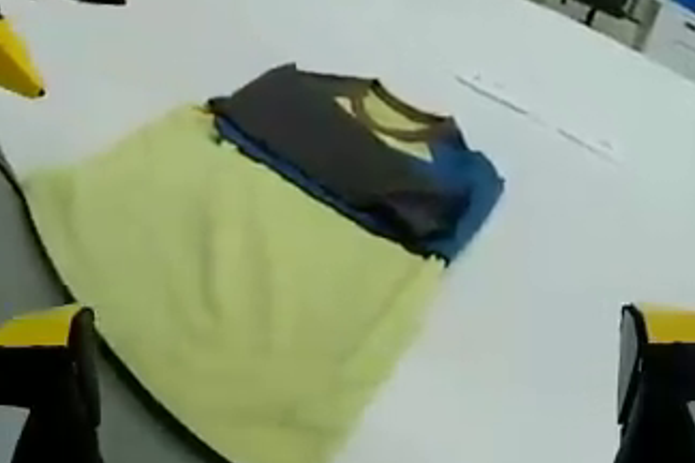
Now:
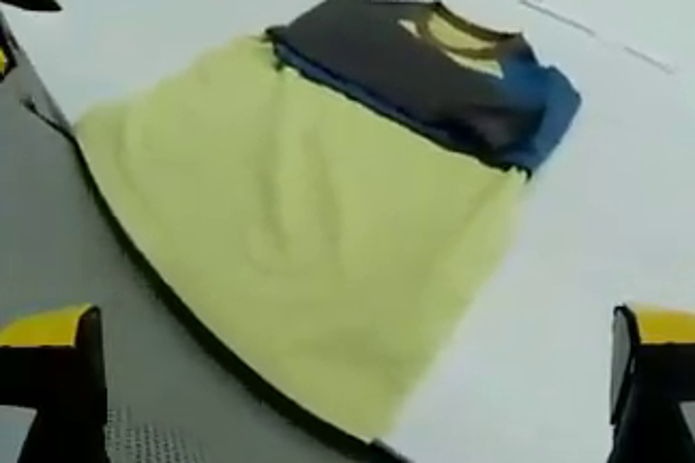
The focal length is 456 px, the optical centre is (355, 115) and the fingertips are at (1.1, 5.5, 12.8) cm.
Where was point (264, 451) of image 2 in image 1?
out of view
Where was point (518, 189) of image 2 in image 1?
[436, 276]
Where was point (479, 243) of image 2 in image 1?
[399, 325]
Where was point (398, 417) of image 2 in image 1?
out of view
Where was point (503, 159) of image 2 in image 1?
[423, 247]
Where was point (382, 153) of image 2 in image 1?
[312, 235]
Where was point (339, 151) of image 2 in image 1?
[272, 229]
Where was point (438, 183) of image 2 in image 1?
[362, 266]
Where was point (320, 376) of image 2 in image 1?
[251, 438]
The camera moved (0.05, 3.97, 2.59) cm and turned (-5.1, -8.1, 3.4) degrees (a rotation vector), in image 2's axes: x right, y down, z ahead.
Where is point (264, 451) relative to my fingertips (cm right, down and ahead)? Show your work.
In image 1: out of view, so can't triangulate
Depth by eye ≈ 19.9 cm
Right of the camera ≈ -5.1 cm
Down from the camera ≈ 18.7 cm
From the fingertips = (right, down, depth) - fingertips = (-5.1, 18.7, 19.9) - (1.1, 5.5, 12.8) = (-6.2, 13.2, 7.1) cm
Between the fingers? no
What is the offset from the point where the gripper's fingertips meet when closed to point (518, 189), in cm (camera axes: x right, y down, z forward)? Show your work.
In image 1: (436, 276)
Lens distortion: too large to triangulate
Depth by eye ≈ 34.2 cm
Right of the camera ≈ 12.9 cm
Down from the camera ≈ 5.9 cm
From the fingertips = (right, down, depth) - fingertips = (12.9, 5.9, 34.2) - (1.1, 5.5, 12.8) = (11.8, 0.4, 21.4) cm
Between the fingers? no
